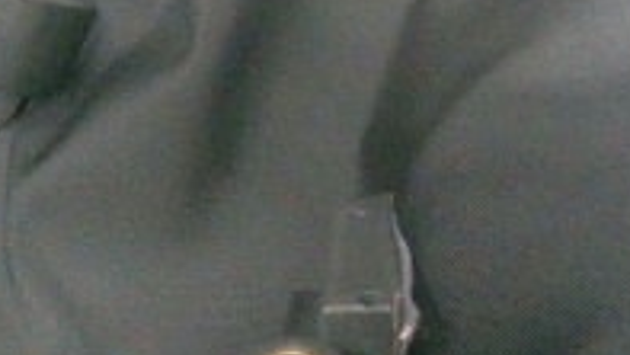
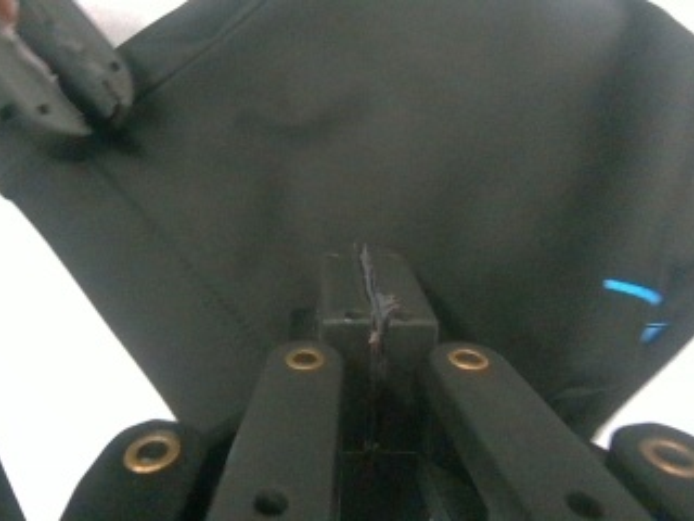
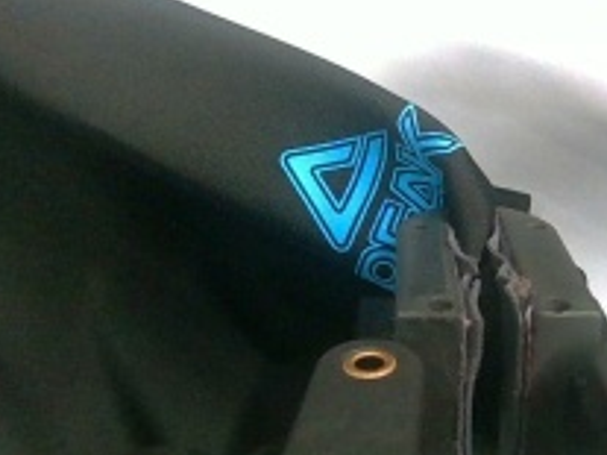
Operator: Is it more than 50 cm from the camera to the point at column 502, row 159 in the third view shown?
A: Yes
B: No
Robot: B
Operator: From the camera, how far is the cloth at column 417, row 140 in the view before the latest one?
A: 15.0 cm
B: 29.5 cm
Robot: A
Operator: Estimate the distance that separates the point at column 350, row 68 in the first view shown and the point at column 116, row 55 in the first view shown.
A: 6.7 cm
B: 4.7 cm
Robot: B
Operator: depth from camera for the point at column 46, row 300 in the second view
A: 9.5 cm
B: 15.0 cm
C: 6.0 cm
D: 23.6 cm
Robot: B
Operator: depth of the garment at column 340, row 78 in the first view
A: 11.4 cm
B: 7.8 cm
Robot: A
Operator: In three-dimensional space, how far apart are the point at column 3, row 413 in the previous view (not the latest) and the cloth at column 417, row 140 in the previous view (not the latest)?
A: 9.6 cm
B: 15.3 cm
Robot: B
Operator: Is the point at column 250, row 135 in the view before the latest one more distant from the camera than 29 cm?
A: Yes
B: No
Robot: B
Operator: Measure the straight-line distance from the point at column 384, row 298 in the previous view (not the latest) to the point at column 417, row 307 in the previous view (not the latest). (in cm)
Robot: 0.6 cm
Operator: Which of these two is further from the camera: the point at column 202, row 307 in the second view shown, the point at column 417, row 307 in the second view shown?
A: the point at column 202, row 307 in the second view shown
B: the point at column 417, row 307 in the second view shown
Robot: A
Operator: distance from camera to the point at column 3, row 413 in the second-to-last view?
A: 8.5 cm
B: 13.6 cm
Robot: B
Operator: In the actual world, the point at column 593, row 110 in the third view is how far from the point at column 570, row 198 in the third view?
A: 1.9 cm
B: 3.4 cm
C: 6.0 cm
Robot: C
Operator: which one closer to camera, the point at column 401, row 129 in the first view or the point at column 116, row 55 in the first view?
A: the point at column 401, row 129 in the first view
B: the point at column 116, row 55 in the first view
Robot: A
